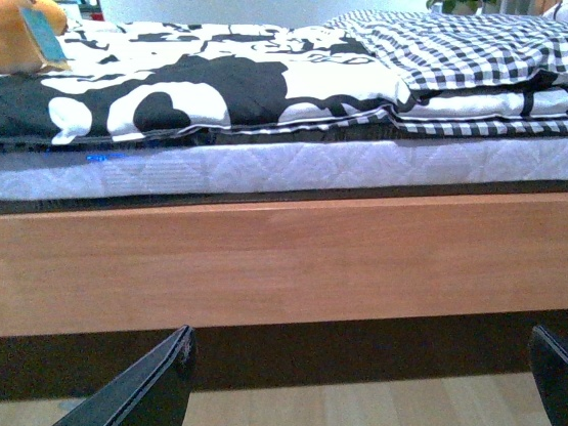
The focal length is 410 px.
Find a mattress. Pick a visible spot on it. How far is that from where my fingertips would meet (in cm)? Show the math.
Where the fingertips would meet: pixel (358, 341), depth ≈ 10.0 cm
Mattress: pixel (293, 166), depth ≈ 47.3 cm
Forward = object depth − fingertip depth = 47.3 − 10.0 = 37.3 cm
Right of the fingertips ≈ -4.6 cm
Down from the fingertips ≈ -12.0 cm
Total distance = √(forward² + right² + down²) = √(37.3² + (-4.6)² + (-12.0)²) = 39.5 cm
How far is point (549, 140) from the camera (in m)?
0.490
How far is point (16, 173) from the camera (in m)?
0.439
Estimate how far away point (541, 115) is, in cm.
48.0
